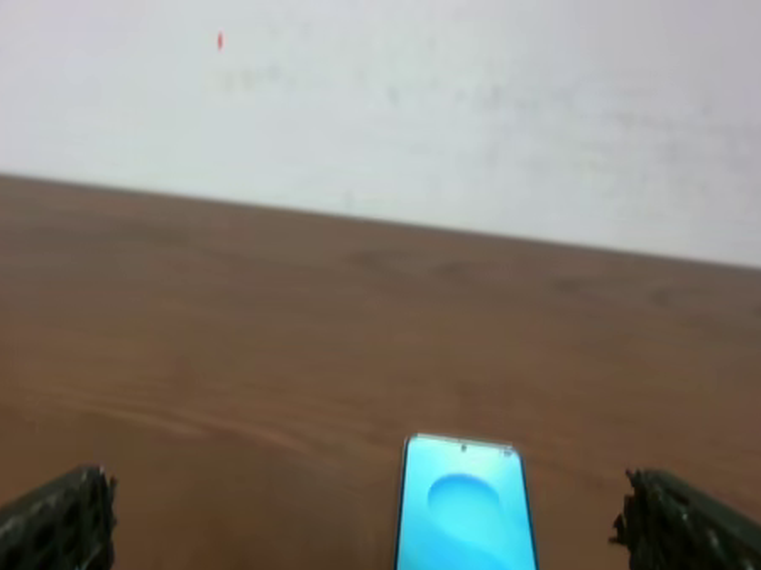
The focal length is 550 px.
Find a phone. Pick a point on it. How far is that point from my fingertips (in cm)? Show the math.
Where the fingertips would meet: at (362, 499), depth ≈ 9.5 cm
Phone: at (467, 552), depth ≈ 26.6 cm
Forward = object depth − fingertip depth = 26.6 − 9.5 = 17.1 cm
Right of the fingertips ≈ 4.9 cm
Down from the fingertips ≈ 8.6 cm
Straight-line distance = √(forward² + right² + down²) = √(17.1² + 4.9² + 8.6²) = 19.8 cm
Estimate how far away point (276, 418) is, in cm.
34.4
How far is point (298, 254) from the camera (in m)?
0.532
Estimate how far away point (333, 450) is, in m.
0.325
